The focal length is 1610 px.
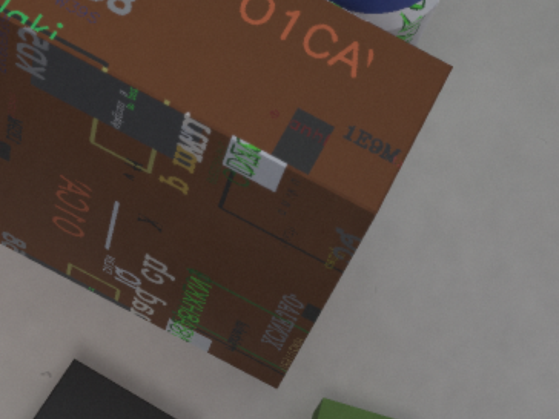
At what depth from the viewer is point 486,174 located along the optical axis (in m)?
0.651

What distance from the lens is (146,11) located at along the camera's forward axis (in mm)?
469

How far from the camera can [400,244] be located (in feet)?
2.067

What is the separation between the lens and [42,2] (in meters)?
0.464

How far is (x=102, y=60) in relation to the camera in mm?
460

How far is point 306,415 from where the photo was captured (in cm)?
59.3

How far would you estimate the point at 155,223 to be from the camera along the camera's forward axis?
52.5 cm

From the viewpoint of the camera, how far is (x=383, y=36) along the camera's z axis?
48.1cm

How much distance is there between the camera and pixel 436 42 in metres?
0.673
